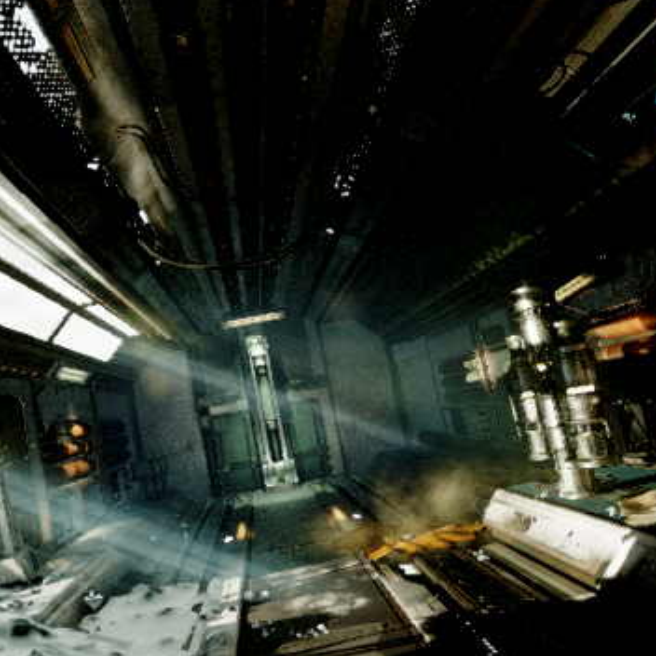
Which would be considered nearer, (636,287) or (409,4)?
(409,4)

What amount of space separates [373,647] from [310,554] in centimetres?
335

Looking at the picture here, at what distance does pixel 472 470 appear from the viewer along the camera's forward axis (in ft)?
33.4

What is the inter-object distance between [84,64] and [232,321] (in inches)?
448

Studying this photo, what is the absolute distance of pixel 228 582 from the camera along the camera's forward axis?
697cm

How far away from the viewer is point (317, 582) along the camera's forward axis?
665 cm

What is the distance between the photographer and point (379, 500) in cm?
1119

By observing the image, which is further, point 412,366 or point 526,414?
point 412,366

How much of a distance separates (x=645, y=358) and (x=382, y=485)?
643 centimetres

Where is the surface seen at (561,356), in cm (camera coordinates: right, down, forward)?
(237, 32, 666)

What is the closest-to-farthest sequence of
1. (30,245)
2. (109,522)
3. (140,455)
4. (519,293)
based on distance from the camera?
(30,245) → (519,293) → (109,522) → (140,455)

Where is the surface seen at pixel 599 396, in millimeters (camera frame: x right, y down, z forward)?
(2714, 715, 6597)

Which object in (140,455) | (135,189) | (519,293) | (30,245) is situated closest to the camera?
(30,245)

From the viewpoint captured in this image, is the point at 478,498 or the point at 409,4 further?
the point at 478,498

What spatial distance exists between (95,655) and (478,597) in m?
3.36

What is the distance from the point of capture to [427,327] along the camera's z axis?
518 inches

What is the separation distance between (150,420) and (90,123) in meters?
11.8

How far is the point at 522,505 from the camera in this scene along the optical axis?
24.1 feet

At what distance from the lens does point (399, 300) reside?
41.3 ft

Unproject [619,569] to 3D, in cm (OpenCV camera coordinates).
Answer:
(234, 199, 524)

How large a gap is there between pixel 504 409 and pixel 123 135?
30.9ft

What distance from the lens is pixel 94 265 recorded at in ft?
22.4

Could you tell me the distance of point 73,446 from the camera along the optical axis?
32.8 feet
